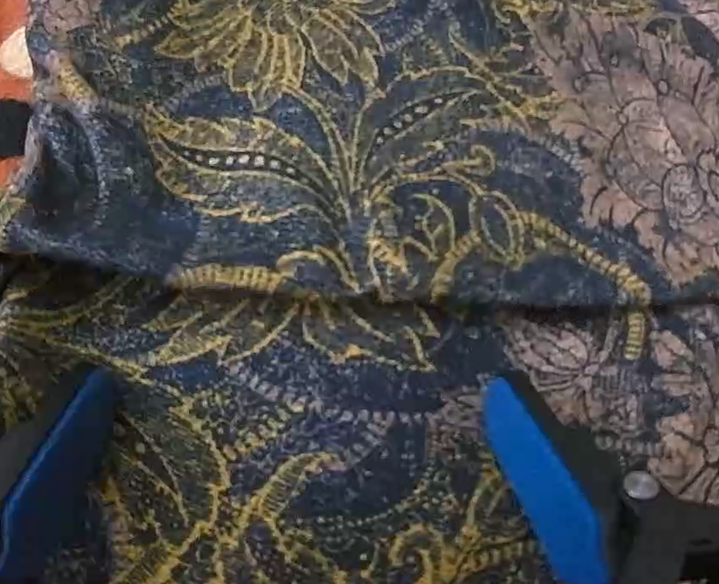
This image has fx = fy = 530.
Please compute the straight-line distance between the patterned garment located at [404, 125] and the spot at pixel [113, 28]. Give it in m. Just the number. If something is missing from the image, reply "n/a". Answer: 0.100
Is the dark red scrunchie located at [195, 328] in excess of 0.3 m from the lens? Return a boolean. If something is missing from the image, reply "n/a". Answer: n/a
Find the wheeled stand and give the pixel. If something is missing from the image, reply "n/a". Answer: n/a
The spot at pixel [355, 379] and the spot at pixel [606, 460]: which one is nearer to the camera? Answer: spot at pixel [606, 460]
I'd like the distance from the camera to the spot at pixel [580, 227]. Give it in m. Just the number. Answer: 0.152
